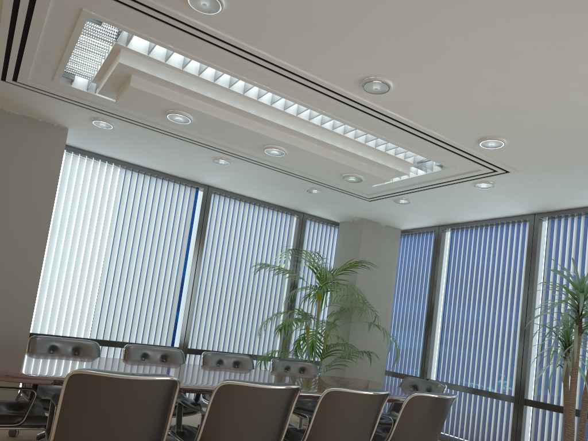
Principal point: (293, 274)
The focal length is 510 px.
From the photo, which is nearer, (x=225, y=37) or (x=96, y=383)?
(x=96, y=383)

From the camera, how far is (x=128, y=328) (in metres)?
6.53

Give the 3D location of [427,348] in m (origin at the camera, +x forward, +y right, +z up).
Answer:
(7.34, 1.94, -1.07)

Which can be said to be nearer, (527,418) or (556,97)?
(556,97)

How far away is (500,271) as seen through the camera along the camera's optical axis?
6.69 metres

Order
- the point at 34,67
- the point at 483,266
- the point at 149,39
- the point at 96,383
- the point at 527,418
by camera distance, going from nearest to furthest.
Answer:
the point at 96,383 < the point at 149,39 < the point at 34,67 < the point at 527,418 < the point at 483,266

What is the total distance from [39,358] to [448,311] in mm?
5436

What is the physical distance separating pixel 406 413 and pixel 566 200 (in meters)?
3.23

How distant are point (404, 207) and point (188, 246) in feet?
9.86

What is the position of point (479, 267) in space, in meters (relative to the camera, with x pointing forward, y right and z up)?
(7.02, 2.57, 0.10)

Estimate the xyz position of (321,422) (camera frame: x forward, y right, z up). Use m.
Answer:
(3.69, 0.20, -1.08)

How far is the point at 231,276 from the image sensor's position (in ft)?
24.1

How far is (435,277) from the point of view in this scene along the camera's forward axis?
744cm

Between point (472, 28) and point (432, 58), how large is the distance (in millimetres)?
368

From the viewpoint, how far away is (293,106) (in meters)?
4.36

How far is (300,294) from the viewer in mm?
8040

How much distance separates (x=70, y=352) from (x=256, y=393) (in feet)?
7.92

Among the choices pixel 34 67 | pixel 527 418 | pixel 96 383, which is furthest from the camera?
pixel 527 418

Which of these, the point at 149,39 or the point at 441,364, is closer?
the point at 149,39

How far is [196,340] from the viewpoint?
7.05 metres

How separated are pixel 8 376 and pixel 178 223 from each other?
419 cm

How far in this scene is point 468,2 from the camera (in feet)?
8.72

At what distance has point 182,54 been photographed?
3.57m
